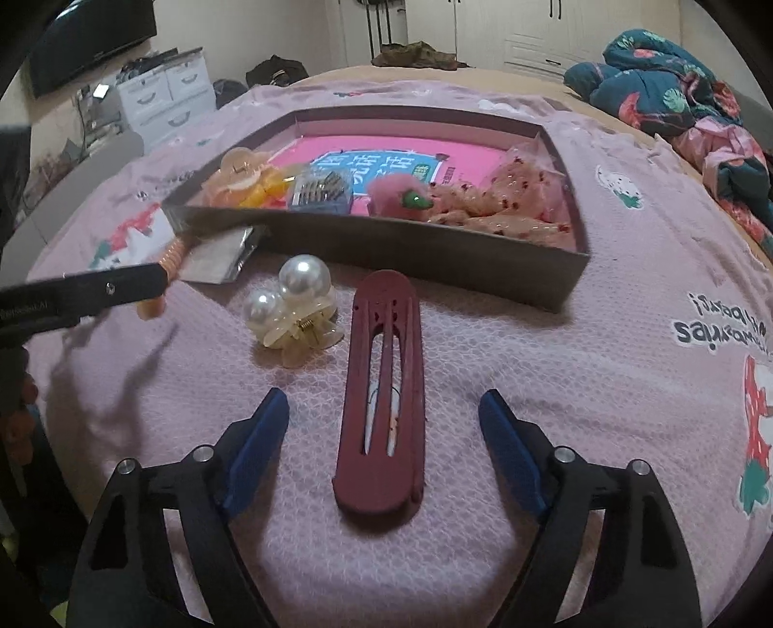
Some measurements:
Can you tell how far the shallow dark box at (435, 251) is from the camera?
[A] 83 millimeters [B] 235 millimeters [C] 395 millimeters [D] 139 millimeters
[D]

Width of the long maroon barrette at (384, 392) please.
[A] 32 millimeters [B] 15 millimeters
[A]

